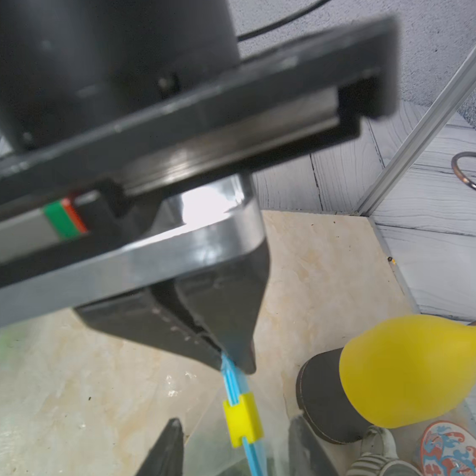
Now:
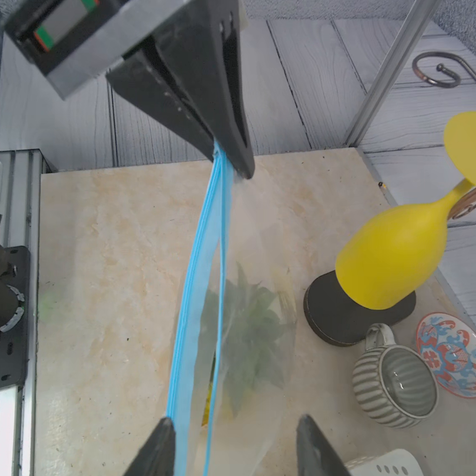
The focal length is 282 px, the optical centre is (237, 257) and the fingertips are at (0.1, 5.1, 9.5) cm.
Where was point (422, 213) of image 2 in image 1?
[460, 341]
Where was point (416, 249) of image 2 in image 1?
[445, 374]
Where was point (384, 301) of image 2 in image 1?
[394, 420]
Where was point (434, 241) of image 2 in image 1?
[467, 371]
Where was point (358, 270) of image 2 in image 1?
[370, 382]
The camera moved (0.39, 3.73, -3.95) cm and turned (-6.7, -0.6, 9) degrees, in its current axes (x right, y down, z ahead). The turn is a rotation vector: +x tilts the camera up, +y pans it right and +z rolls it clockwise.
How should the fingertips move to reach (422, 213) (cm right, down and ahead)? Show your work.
In image 1: (460, 341)
Lens distortion: small, but non-square pixels can throw off triangulation
Depth ~ 23.4 cm
Right of the camera ~ 15.3 cm
Down from the camera ~ -3.4 cm
Offset = (right, down, depth) - fingertips = (15.3, -3.4, 23.4) - (0.1, 5.1, 9.5) = (15.2, -8.5, 13.9) cm
If I closed now, would that point be between the fingertips? no
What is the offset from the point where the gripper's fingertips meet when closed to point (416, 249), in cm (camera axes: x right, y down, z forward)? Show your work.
In image 1: (445, 374)
Lens distortion: small, but non-square pixels can throw off triangulation
Depth ~ 24.4 cm
Right of the camera = (x - centre x) * depth / focal length = (416 - 237) * 24.4 / 282 = 15.5 cm
Down from the camera = (y - centre y) * depth / focal length = (249 - 257) * 24.4 / 282 = -0.7 cm
Offset = (right, down, depth) - fingertips = (15.5, -0.7, 24.4) - (0.1, 5.1, 9.5) = (15.4, -5.8, 14.9) cm
If I closed now, would that point be between the fingertips? no
